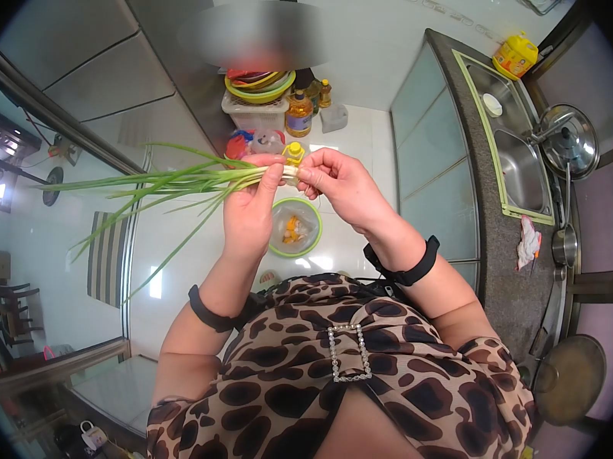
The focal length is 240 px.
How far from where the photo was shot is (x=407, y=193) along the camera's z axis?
1113 millimetres

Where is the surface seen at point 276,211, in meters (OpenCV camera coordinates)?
(-0.132, -0.080, 1.048)

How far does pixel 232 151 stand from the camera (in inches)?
47.08

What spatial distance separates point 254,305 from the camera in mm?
324

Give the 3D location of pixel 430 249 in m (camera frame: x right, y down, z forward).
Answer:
(0.159, 0.026, 0.272)

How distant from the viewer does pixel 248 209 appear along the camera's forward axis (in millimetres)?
243

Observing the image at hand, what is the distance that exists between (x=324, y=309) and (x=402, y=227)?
128 mm

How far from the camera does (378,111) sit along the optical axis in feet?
4.42

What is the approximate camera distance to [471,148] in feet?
1.90

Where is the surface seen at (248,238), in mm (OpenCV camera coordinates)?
(-62, 9, 246)

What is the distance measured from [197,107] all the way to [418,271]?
1.11 metres

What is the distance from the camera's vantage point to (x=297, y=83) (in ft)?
3.39

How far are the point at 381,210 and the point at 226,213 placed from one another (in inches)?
6.71

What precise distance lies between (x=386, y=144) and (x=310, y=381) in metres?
1.44

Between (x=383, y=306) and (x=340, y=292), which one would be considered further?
(x=340, y=292)

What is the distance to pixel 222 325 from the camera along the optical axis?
281mm

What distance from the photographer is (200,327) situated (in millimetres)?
266

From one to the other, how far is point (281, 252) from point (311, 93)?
0.87m

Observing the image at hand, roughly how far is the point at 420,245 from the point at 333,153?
0.506 feet
